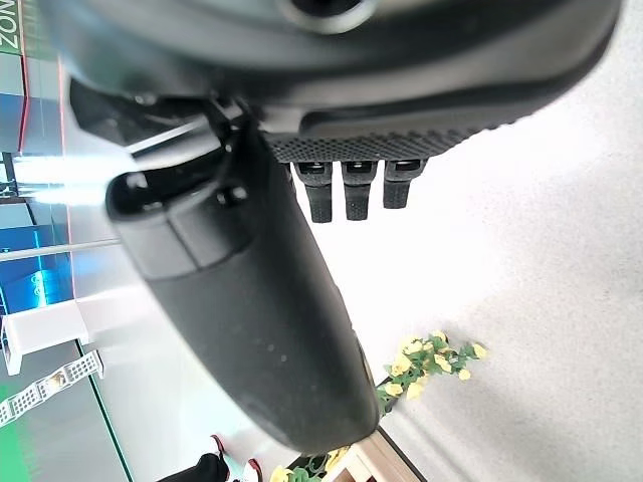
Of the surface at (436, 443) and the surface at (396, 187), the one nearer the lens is the surface at (396, 187).
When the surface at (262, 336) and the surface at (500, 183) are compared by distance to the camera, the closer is the surface at (262, 336).
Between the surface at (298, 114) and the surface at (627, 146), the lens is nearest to the surface at (298, 114).
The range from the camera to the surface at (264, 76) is 5.1 cm.
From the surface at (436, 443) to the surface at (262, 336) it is 90.4 cm.
